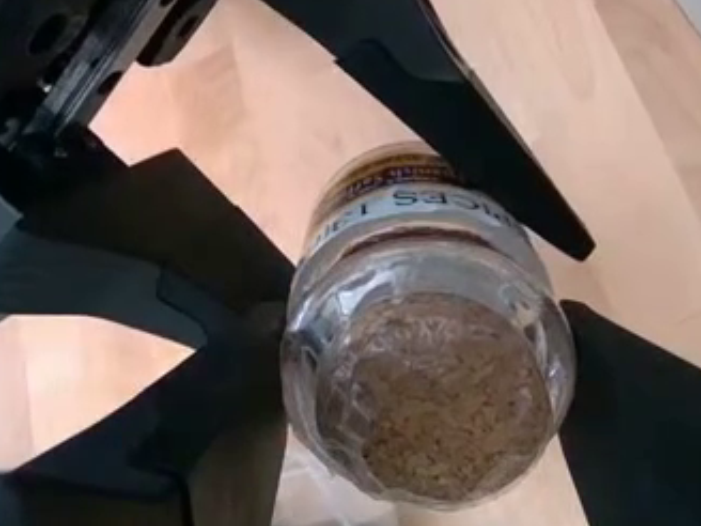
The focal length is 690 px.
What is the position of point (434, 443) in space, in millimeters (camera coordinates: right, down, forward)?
(10, 21, 83)

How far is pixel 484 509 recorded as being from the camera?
302 millimetres

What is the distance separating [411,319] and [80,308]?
6.6cm

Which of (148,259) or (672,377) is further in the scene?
(148,259)

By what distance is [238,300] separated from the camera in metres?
0.124

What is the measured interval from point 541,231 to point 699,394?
0.044 meters

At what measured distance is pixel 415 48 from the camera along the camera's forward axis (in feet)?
0.325

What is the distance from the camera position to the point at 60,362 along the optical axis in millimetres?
414

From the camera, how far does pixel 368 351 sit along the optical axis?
0.080m

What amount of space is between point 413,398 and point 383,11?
2.11 inches

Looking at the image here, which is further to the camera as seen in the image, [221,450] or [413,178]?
[413,178]

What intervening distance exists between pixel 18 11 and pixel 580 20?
28.7 cm

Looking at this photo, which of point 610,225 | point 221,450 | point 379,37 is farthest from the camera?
point 610,225

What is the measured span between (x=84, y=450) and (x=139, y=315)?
0.058 meters

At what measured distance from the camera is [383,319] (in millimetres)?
80

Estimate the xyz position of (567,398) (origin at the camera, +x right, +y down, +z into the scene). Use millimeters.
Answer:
(26, 16, 85)

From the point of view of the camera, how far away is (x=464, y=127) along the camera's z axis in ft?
0.342

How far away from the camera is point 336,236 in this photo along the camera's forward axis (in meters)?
0.097

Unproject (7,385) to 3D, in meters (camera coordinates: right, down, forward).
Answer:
(-0.211, 0.075, 0.429)

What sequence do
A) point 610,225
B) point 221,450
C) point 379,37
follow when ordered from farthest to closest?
1. point 610,225
2. point 379,37
3. point 221,450

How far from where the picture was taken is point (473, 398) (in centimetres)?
8.1

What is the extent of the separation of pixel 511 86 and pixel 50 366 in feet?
1.014
